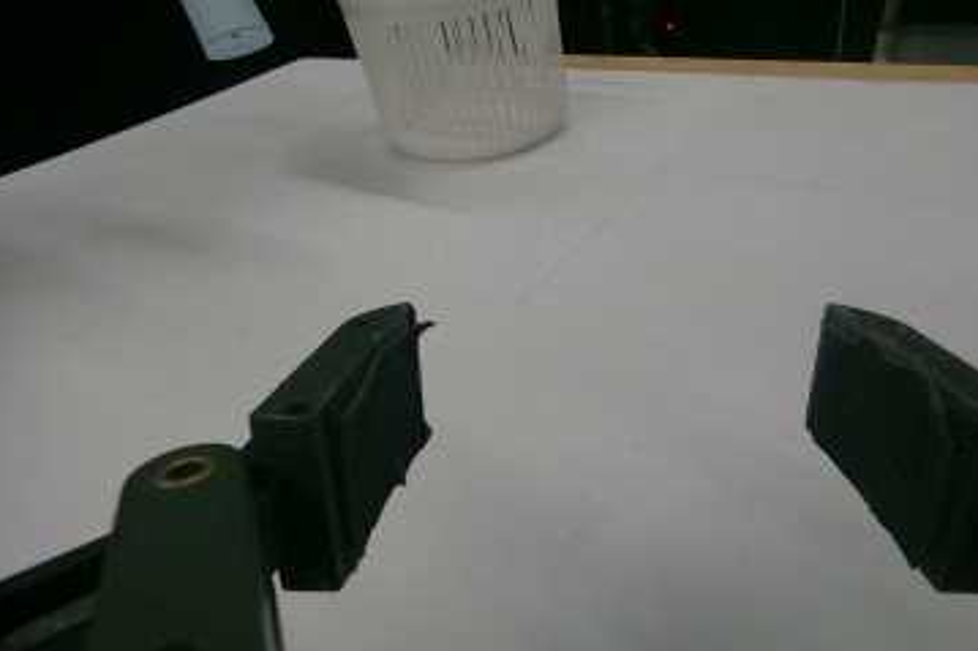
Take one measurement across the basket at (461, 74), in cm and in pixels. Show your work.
Real span ≈ 11.8 cm
Opposite edges: (369, 81), (565, 81)
Span in the image = 565 − 369 = 196 px
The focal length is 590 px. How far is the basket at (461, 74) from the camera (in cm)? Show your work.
Depth = focal length × real span ÷ span in the image = 590 × 11.8 ÷ 196 = 35.5 cm
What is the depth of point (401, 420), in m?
0.089
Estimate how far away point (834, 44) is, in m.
1.488
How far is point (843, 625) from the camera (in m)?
0.133
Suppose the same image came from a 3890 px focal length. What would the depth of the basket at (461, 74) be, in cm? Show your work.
Depth = focal length × real span ÷ span in the image = 3890 × 11.8 ÷ 196 = 234.2 cm
